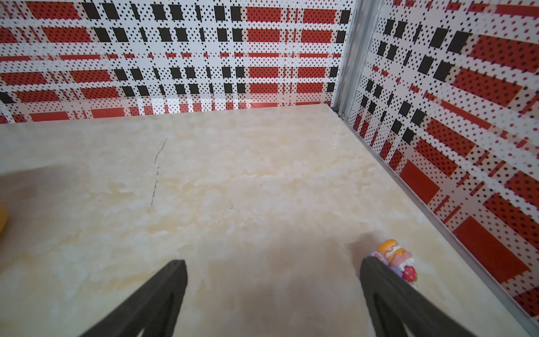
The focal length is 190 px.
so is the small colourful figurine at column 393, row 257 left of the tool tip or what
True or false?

False

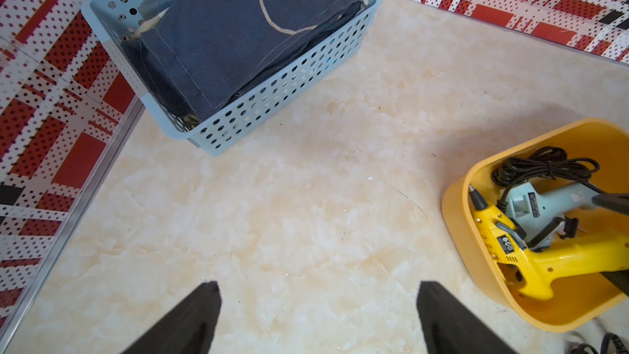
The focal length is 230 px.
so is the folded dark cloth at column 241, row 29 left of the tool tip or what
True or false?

True

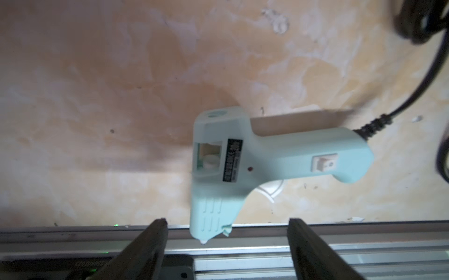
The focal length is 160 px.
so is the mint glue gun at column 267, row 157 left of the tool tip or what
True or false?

False

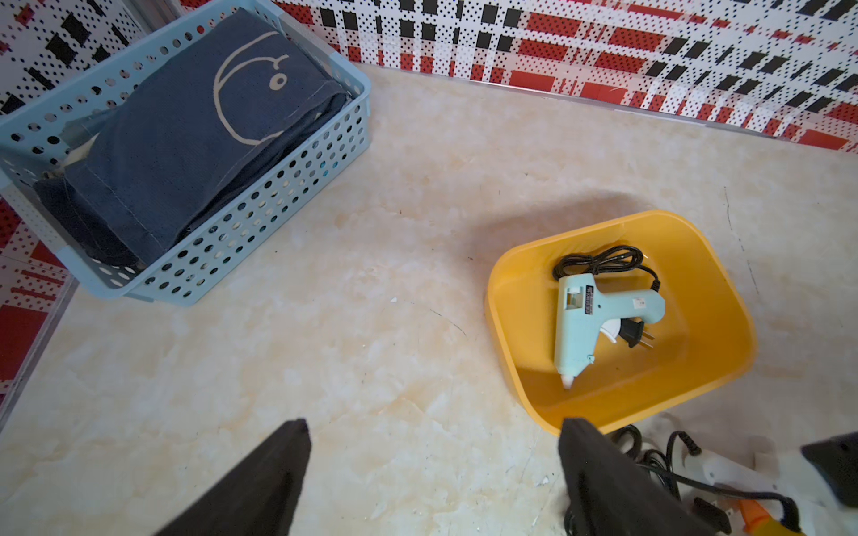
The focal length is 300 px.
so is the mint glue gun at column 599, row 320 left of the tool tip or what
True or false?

False

